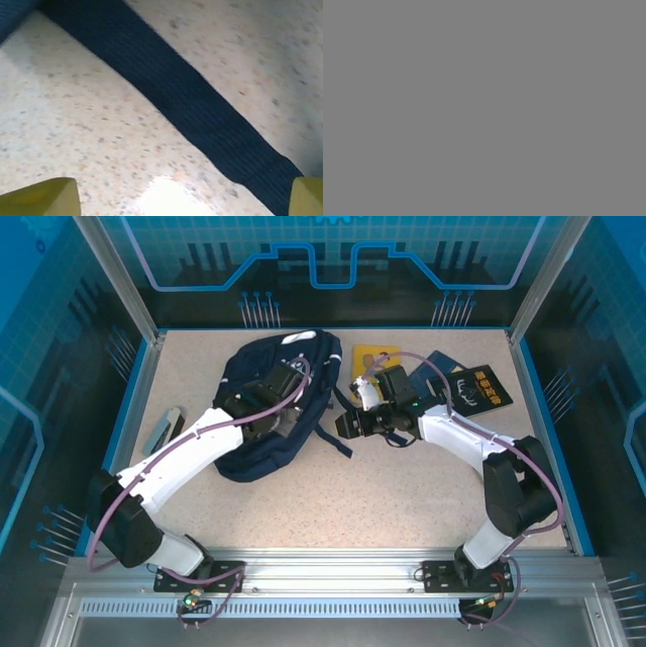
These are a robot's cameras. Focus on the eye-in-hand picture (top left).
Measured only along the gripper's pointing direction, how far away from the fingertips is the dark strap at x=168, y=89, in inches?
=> 5.3
